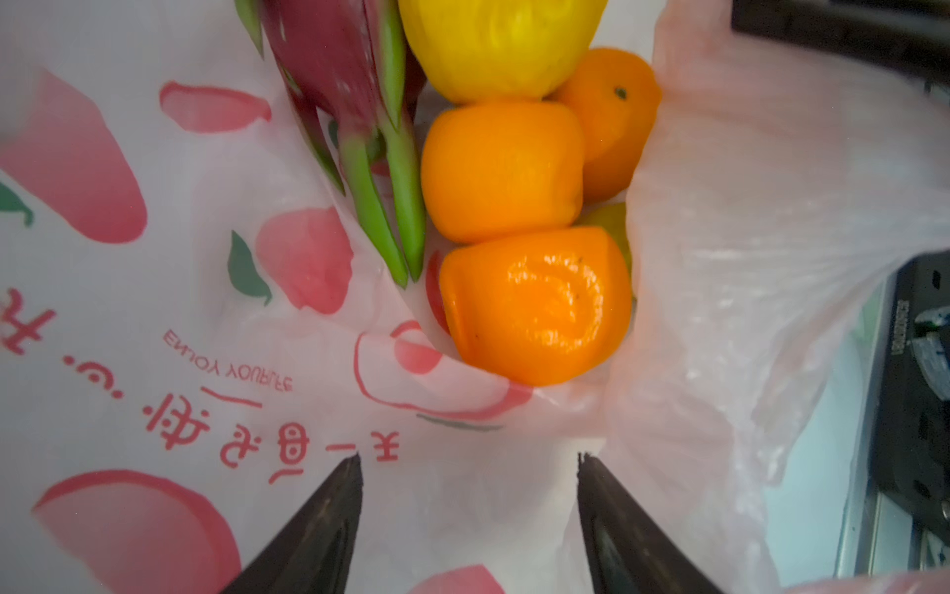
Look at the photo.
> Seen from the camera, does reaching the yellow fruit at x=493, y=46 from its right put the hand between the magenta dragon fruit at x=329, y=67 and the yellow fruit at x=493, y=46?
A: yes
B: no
B
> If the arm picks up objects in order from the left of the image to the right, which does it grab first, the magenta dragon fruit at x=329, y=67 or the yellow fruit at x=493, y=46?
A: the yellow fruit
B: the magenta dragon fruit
B
